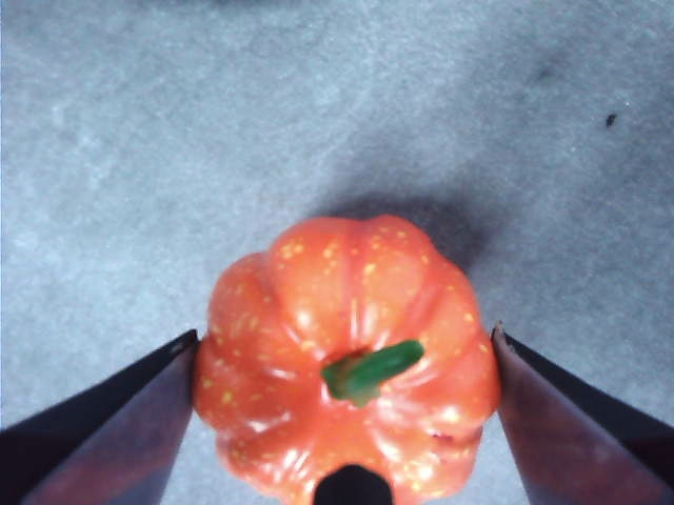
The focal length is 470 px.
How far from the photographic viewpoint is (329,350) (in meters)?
0.096

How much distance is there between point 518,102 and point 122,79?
130mm

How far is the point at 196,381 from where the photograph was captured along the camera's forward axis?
0.340 ft

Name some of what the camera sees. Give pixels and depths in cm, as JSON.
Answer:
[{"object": "orange-red pumpkin", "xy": [349, 399], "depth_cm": 9.3}]

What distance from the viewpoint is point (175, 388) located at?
3.84 inches

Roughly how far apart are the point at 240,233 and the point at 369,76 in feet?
0.220

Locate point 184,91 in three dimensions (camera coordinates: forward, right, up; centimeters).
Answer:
(15.9, -5.3, 5.3)

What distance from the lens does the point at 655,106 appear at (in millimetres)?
144

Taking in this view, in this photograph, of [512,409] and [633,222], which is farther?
[633,222]

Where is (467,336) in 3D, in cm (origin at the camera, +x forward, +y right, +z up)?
(10.3, 2.6, -1.9)

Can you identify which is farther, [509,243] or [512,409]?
[509,243]

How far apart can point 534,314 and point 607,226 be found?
3.5 cm

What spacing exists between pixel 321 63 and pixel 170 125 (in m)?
0.055

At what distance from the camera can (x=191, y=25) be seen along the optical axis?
0.510 feet

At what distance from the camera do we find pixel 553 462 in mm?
55

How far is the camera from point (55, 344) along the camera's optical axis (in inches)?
6.93

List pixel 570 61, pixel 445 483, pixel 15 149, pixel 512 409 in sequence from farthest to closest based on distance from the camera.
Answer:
pixel 15 149 → pixel 570 61 → pixel 512 409 → pixel 445 483

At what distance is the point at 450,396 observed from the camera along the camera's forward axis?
3.81 inches
